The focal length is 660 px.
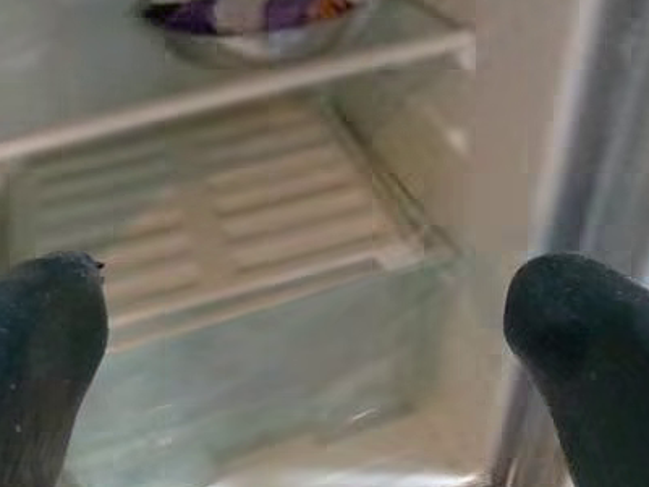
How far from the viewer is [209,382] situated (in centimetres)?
53.4

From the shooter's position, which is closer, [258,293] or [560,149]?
[560,149]

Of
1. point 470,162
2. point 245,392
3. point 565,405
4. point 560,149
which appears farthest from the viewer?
point 245,392

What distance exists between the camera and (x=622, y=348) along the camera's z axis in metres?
0.081

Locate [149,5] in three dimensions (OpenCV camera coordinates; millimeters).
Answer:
(-115, -157, 429)

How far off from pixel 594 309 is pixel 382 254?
0.425 meters

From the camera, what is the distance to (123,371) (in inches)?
19.10

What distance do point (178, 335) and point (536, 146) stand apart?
278mm

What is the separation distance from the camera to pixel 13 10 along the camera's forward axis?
0.517 meters

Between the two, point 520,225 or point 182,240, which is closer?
point 520,225

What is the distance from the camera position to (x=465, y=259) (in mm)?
521

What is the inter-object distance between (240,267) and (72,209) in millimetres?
174

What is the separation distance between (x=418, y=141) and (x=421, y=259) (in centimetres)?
9.5

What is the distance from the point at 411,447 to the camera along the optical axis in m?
0.650

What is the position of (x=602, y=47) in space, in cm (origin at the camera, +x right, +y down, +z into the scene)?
(13.3, -9.4, 32.9)

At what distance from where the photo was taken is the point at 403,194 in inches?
22.44

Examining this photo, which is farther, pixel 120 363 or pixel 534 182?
pixel 120 363

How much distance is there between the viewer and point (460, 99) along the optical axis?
460 millimetres

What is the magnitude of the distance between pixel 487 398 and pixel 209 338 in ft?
0.781

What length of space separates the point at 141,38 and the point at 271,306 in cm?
21.3

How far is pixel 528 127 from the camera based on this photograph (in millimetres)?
399

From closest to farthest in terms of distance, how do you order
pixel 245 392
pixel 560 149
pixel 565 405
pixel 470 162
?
1. pixel 565 405
2. pixel 560 149
3. pixel 470 162
4. pixel 245 392

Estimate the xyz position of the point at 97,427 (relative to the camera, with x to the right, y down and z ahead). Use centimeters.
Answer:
(-18.1, 14.8, 51.4)
